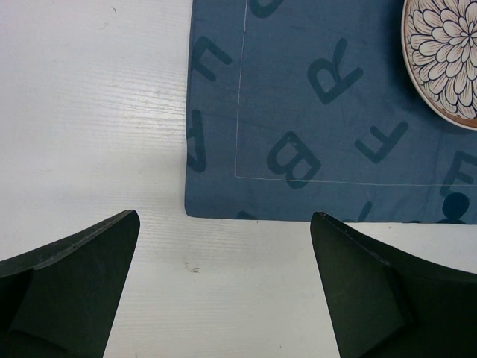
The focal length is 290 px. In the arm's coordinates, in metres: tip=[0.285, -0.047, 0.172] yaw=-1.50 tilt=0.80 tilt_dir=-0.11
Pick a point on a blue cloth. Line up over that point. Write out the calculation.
Blue cloth: at (310, 121)
Spot straight below the gripper: (203, 185)
Error right in the picture ≈ 0.113 m
Error up in the picture ≈ 0.067 m
Picture right, in the arm's axes = (cos(yaw), sin(yaw)) = (cos(-1.50), sin(-1.50)) = (0.071, -0.997)
Picture up, in the arm's axes = (-sin(yaw), cos(yaw)) = (0.997, 0.071)
Move = error right · picture right + error up · picture up = 0.113 · (0.071, -0.997) + 0.067 · (0.997, 0.071) = (0.075, -0.108) m
Goal = tip + move = (0.285, -0.047) + (0.075, -0.108) = (0.360, -0.155) m
Distance to move = √(0.075² + (-0.108)²) = 0.131 m
Lined up already (within 0.02 m)? 0.131 ≥ 0.02, so no
